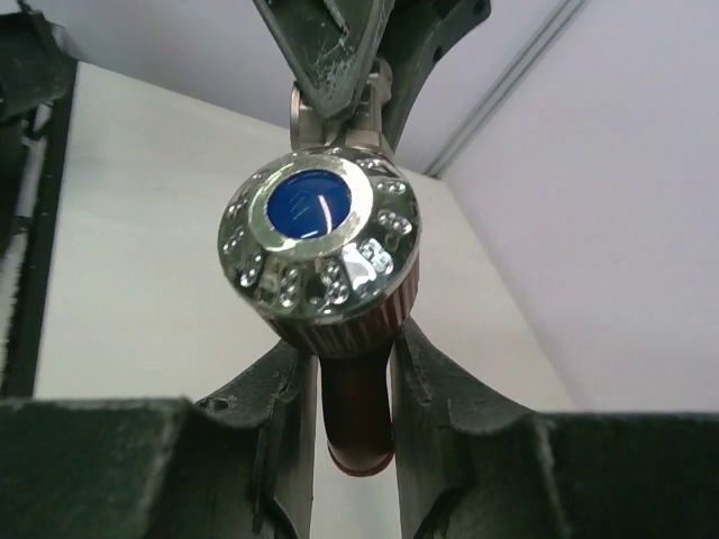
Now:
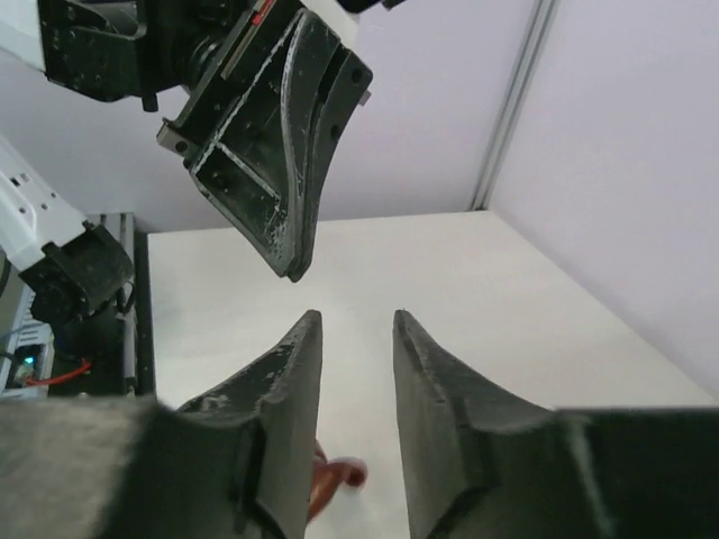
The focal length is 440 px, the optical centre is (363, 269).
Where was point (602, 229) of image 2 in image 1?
[539, 236]
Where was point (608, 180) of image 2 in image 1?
[562, 193]
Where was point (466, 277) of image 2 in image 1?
hidden
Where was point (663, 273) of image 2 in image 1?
[575, 292]
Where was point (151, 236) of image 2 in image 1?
[83, 65]
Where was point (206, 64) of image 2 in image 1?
out of view
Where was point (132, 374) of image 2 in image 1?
[26, 214]
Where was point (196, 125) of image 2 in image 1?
moved
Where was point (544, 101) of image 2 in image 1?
[533, 98]
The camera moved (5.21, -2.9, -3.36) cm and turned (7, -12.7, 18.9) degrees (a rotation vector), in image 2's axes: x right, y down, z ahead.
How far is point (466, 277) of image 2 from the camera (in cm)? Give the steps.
Match in image 1: hidden, so can't triangulate
Depth ~ 75.4 cm
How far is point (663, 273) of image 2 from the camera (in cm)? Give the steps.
Match in image 1: (575, 292)
Lens distortion: small
With the camera's turn undone = (575, 292) rotated by (-7, 12.7, -18.9) degrees = (716, 254)
Disparity in x = 716 - 663 = 53 px
Pixels from centre = 716 - 363 = 353 px
Depth = (focal length * move right - pixels from centre * move ahead) / disparity = (440 * 5.21 - 353 * (-3.36)) / 53 = (2292.4 - (-1186.08)) / 53 = 3478.48 / 53 = 65.6 cm
